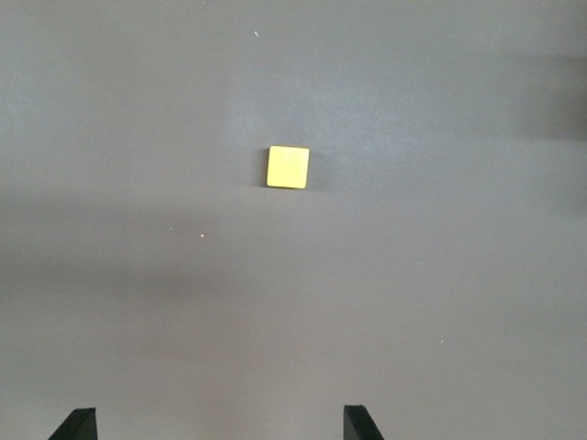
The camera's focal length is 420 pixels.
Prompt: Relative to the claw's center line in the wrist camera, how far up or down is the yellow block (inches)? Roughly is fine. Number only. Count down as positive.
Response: -6

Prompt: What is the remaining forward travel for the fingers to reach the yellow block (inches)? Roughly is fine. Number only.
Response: 15

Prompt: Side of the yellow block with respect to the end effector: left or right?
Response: right

